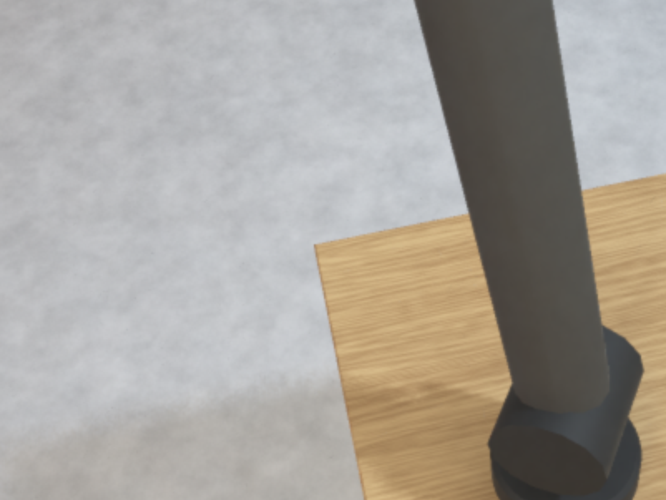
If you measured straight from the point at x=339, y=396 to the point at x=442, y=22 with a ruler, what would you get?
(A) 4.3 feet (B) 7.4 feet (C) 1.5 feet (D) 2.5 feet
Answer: A
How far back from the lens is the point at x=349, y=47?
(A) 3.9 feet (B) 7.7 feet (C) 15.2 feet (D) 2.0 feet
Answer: B
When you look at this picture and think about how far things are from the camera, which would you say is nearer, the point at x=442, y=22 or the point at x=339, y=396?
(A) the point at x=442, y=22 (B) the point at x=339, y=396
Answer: A
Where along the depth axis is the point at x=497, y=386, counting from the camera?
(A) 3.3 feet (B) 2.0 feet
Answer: A
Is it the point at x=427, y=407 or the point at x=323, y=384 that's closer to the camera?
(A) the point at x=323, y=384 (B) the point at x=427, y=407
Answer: B
